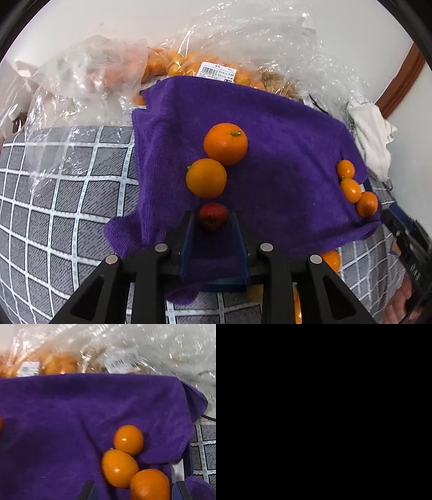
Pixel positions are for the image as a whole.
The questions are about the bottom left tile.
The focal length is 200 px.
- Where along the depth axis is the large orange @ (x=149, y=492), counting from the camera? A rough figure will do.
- 14 cm
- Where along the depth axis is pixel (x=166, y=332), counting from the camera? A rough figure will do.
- 32 cm
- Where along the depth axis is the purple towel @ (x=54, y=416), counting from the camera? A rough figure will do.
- 27 cm
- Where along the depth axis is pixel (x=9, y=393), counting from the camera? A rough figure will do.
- 31 cm
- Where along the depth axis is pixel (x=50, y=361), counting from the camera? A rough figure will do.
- 35 cm
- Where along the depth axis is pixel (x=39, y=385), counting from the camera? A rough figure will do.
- 30 cm
